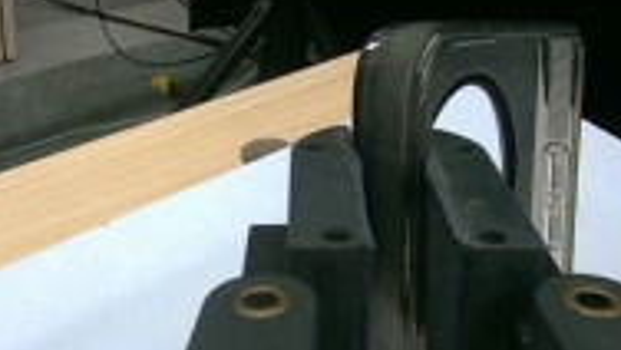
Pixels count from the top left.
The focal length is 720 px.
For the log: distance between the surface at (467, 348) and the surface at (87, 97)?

About 1710 mm, straight-line.

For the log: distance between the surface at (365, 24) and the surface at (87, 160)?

About 1066 mm, straight-line.

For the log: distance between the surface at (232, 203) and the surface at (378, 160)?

About 355 mm, straight-line.

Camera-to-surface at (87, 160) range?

503 mm.

